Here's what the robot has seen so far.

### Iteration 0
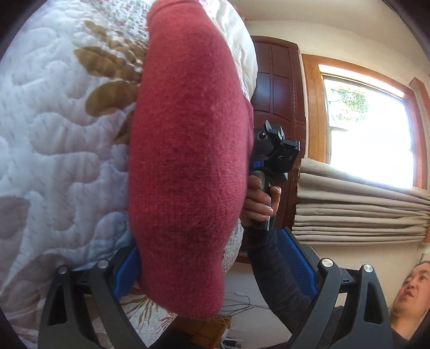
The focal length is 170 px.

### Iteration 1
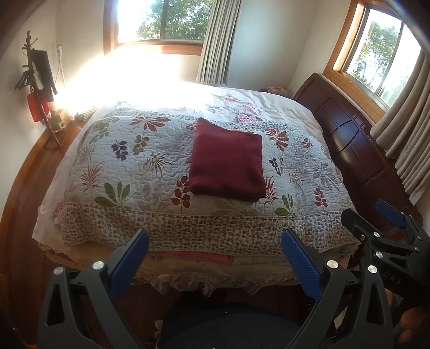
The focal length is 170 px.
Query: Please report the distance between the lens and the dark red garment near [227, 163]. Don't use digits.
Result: forty-nine centimetres
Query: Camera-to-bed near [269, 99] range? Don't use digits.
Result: one hundred thirty-five centimetres
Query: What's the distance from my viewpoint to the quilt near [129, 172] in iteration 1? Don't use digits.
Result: forty-seven centimetres
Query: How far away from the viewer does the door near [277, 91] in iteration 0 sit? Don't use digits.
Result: ninety-eight centimetres
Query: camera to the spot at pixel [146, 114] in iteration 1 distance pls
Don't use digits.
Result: sixty-four centimetres
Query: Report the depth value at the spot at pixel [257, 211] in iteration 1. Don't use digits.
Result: fifty centimetres
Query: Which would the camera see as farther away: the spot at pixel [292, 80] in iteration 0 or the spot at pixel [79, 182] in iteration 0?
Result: the spot at pixel [292, 80] in iteration 0
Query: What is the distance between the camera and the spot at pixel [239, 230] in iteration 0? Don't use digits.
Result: fifty-seven centimetres
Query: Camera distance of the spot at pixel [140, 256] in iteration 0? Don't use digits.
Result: nine centimetres
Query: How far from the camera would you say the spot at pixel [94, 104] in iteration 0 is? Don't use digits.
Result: seven centimetres
